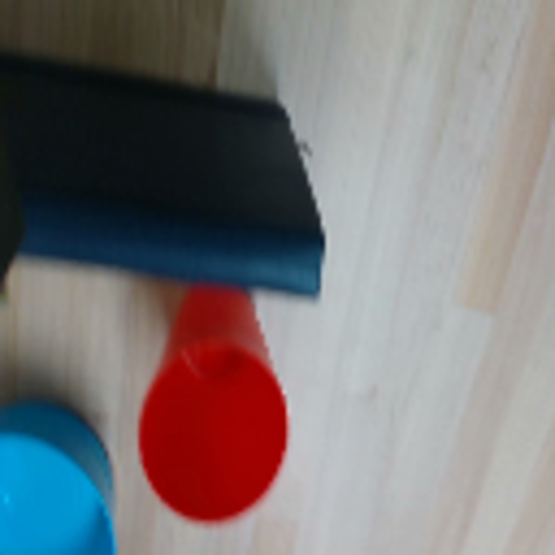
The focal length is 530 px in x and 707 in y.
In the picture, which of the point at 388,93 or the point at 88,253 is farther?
the point at 388,93

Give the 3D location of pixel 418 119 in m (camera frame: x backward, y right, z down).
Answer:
(-0.326, 0.085, -0.071)

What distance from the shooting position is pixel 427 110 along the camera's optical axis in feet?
1.064

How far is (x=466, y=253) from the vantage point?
0.351m

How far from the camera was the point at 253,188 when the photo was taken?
215 mm

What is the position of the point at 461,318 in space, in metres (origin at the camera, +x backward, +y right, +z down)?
(-0.363, 0.124, 0.022)

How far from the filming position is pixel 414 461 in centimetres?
39.2

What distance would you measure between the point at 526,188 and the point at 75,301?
289mm

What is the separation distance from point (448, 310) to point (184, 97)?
7.86 inches

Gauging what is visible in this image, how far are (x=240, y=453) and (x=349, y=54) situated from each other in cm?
18.1

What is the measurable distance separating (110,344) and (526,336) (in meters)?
0.280

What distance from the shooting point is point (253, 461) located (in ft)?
0.932

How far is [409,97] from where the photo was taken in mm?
321

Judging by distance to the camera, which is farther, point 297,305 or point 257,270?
point 297,305

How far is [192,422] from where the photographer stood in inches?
12.24

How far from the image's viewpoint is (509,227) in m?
0.348

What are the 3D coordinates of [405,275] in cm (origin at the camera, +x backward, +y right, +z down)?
(-35.3, 8.4, 0.0)

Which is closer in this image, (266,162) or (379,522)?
(266,162)

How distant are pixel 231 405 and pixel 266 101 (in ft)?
0.447

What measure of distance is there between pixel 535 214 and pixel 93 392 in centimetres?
30.2

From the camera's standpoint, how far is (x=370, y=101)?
32.1cm
